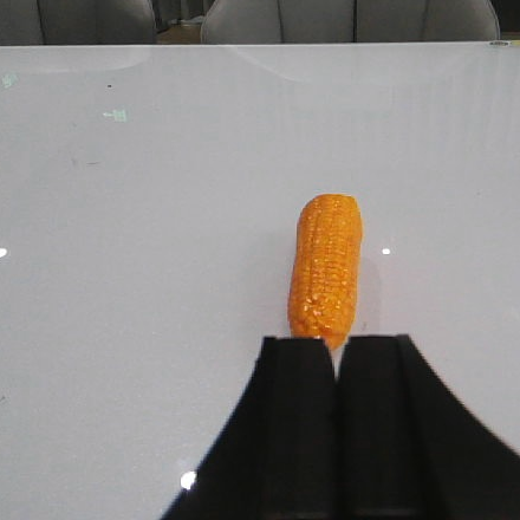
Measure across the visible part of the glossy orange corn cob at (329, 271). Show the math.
Physical size: about 4.0 cm
Edge pixels: (293, 267), (359, 275)
Size in the image = sqrt((359 - 293)^2 + (275 - 267)^2) = 66 px
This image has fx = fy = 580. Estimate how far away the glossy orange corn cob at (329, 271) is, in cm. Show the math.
Depth = focal length * physical size / size in the image = 580 * 4.0 / 66 = 35.2 cm
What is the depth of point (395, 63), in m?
0.783
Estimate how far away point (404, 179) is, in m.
0.508
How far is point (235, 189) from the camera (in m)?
0.499
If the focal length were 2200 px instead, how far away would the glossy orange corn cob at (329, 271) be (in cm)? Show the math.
Depth = focal length * physical size / size in the image = 2200 * 4.0 / 66 = 133.3 cm
